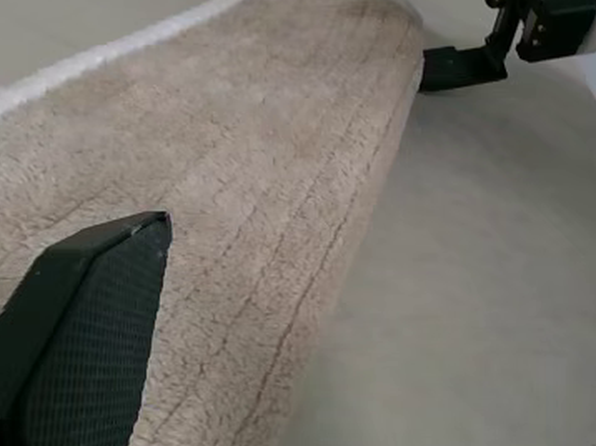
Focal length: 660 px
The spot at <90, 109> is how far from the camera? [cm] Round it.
20 cm from the camera.
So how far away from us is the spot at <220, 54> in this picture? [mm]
Somewhere near 266 mm.
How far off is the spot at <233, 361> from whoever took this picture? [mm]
Roughly 146 mm.
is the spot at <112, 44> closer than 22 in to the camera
Yes
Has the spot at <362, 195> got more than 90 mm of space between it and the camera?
Yes
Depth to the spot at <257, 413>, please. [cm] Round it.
Its depth is about 14 cm.
